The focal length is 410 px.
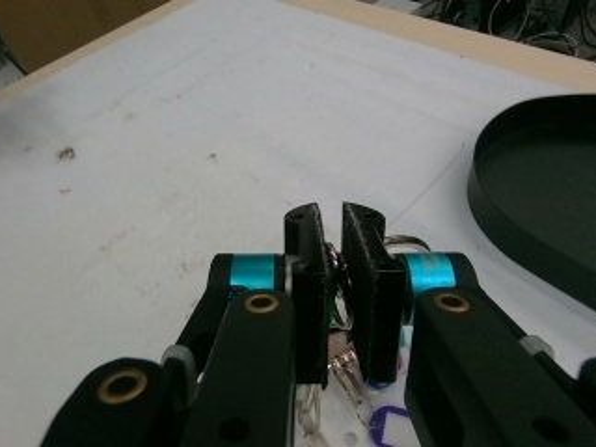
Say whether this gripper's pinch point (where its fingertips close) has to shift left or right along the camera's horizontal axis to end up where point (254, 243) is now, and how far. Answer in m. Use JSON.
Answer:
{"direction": "left", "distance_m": 0.038}

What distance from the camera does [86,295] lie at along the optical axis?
0.930 feet

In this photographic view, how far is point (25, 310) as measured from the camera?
28.3 cm

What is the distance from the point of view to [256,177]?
0.33 metres

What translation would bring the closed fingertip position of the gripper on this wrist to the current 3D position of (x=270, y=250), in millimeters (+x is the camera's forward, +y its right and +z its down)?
(173, -25, 13)

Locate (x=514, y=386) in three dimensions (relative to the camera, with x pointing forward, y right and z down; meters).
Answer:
(0.053, 0.028, 0.021)

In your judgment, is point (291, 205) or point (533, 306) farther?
point (291, 205)

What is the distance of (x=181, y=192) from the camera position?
335 mm

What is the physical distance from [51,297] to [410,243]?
258mm

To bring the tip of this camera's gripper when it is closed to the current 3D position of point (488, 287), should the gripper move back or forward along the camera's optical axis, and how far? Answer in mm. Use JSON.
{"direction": "forward", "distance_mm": 135}

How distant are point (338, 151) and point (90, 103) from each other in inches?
11.79

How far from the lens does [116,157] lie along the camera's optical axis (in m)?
0.38

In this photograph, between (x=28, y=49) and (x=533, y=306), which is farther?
(x=28, y=49)

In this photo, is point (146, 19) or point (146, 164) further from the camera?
point (146, 19)

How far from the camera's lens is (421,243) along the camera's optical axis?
27.1cm

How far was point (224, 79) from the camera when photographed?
437 mm

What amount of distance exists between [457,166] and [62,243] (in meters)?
0.32

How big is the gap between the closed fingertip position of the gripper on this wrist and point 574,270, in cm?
18.3

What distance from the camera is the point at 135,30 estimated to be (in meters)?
0.59

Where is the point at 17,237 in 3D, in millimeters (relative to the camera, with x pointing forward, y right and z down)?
(331, -235, 12)

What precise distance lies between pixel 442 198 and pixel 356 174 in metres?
0.07

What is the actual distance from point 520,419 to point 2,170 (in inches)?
18.86

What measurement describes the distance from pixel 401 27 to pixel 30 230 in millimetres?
427

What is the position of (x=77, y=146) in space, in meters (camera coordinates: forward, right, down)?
(0.401, -0.223, -0.078)

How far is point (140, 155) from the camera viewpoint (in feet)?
1.23

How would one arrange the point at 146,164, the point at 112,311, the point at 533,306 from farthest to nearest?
the point at 146,164 → the point at 112,311 → the point at 533,306

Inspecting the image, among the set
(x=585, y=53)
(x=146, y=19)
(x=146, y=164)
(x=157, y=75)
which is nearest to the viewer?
(x=146, y=164)
